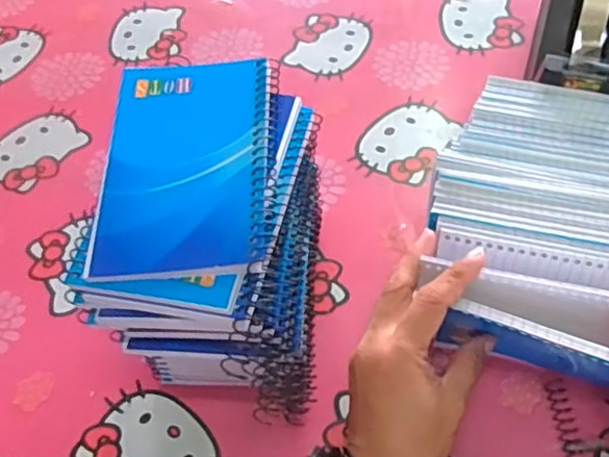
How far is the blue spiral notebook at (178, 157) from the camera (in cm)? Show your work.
Edges: (178, 66), (178, 277)
Actual size ≈ 10.7 cm
Size in the image = 277 − 66 = 211 px
Focal length ≈ 650 px
Distance = focal length × actual size / size in the image = 650 × 10.7 / 211 = 33.0 cm
